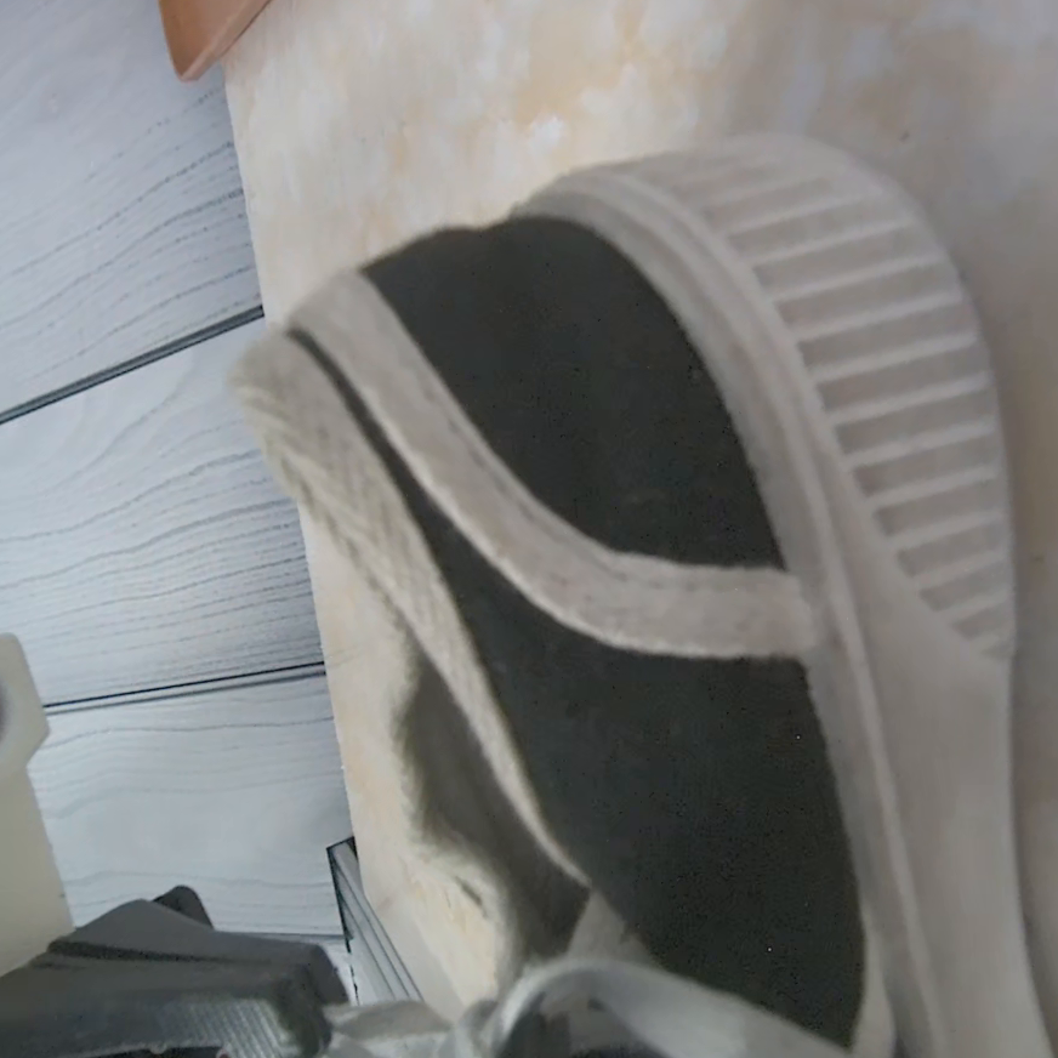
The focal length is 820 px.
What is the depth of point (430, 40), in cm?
21.2
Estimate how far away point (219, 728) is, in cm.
55.2
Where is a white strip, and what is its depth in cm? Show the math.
Position in the image: (644, 598)
Opposite edges: (334, 361), (757, 656)
Apparent size = √((757 - 334)² + (656 - 361)²) = 516 px
Real size ≈ 4.9 cm
Depth = focal length × real size / apparent size = 820 × 4.9 / 516 = 7.8 cm
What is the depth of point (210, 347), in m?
0.492
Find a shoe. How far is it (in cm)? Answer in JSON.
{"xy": [629, 427], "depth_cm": 8.1}
